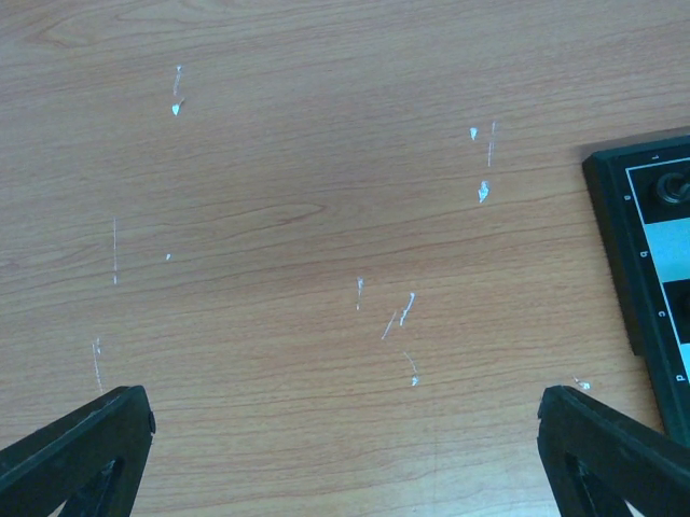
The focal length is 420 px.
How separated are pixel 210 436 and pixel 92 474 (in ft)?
0.63

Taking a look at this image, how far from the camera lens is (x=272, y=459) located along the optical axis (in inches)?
9.62

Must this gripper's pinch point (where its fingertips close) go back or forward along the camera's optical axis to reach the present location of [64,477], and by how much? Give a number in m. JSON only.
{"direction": "back", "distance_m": 0.028}

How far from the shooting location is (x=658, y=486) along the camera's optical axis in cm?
6.0

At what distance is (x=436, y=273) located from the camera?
0.25 meters

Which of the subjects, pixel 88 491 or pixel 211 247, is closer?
pixel 88 491

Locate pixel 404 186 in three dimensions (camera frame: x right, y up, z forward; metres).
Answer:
(0.040, 0.046, 0.263)

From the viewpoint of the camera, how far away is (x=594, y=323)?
232 millimetres

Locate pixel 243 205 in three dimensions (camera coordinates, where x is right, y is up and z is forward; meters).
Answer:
(-0.064, 0.036, 0.278)

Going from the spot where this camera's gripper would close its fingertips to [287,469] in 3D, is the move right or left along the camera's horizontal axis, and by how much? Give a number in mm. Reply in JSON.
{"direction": "left", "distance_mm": 32}

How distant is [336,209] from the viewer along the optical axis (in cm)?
26.7

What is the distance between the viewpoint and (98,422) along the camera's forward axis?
76 mm

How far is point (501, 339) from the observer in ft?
0.78

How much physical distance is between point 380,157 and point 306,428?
171mm

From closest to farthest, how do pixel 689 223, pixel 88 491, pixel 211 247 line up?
pixel 88 491
pixel 689 223
pixel 211 247

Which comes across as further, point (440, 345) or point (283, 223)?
point (283, 223)

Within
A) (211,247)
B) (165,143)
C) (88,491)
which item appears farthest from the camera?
(165,143)

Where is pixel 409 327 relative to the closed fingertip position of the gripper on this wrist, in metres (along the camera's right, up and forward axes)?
(0.039, -0.005, 0.152)

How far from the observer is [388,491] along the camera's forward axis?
232mm

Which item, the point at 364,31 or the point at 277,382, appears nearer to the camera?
the point at 277,382

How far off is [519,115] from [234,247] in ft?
0.65

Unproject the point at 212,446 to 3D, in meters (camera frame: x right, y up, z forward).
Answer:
(-0.077, -0.111, 0.251)

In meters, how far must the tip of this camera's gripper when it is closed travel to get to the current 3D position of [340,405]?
0.16

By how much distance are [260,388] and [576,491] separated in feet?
0.66

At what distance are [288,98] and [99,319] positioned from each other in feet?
0.64

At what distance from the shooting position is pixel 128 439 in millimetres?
86

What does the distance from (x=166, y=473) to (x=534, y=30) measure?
0.36m
